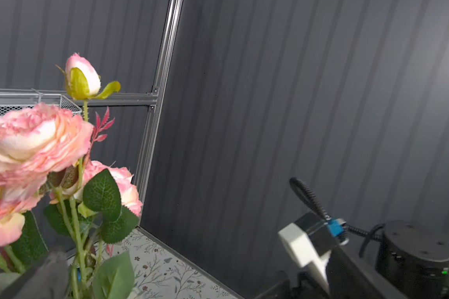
(1) If I poke the right side of the pale rose at [38, 140], as seen in the image, does it move closer to the leaf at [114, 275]?
Solution: No.
(2) Reading the image line by line, starting at the top like a page of text, which of the pale rose at [38, 140] or the leaf comes later?
Solution: The leaf.
(3) To slide the pale rose at [38, 140] horizontally in the image until it touches the leaf, which way does the pale rose at [38, 140] move, right or left?
Solution: Right.
(4) With scissors working down from the picture's top, which of the pale rose at [38, 140] or the leaf do they reach first?
Solution: The pale rose.
